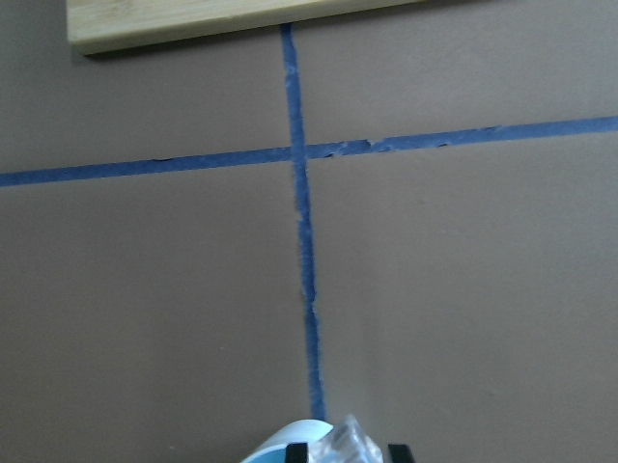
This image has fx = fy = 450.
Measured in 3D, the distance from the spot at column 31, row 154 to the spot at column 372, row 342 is 0.276 metres.
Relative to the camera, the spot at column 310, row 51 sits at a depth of 0.318 metres.
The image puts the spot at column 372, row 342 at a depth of 0.286 metres.
